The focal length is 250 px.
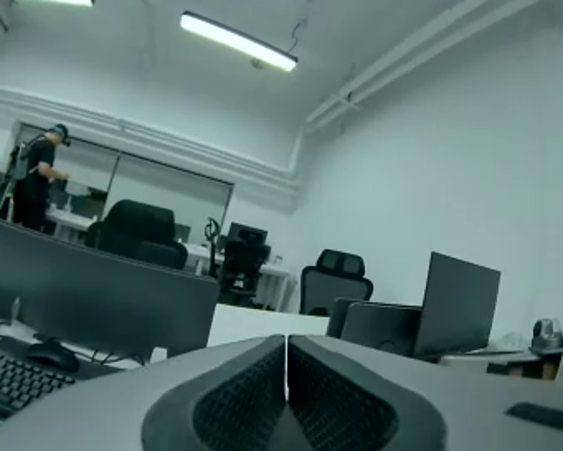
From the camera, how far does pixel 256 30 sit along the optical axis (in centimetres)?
235.0

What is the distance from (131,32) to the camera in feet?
8.104

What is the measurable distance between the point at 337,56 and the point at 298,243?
249.5 centimetres

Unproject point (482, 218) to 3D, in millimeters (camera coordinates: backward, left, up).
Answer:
(-1279, -1233, 30)

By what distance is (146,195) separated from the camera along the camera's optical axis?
330.0 cm

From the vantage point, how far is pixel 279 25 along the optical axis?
7.340ft

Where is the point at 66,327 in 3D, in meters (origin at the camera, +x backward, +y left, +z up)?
(-0.477, 0.522, -0.255)

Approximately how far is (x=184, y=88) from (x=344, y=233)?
9.608ft

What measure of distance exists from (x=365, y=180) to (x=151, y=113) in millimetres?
2916

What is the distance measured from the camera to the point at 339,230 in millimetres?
2701

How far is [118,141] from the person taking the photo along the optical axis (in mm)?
3064

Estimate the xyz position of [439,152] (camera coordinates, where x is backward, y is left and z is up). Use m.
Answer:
(-1.671, -1.217, 0.551)

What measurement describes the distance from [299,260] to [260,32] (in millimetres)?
2888

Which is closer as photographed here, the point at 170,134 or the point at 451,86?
the point at 451,86

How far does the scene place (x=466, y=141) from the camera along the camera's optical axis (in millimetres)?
1462

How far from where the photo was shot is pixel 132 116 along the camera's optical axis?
9.562 ft

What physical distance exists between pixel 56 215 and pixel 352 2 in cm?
393.0

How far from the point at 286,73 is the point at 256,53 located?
105.0 centimetres

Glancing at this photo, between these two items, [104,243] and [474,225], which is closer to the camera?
[104,243]

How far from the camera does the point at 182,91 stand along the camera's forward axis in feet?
10.192

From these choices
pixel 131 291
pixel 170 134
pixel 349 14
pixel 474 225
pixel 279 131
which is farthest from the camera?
pixel 279 131

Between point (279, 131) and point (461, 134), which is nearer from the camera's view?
point (461, 134)

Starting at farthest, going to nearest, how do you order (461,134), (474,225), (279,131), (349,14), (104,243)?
(279,131), (349,14), (461,134), (474,225), (104,243)
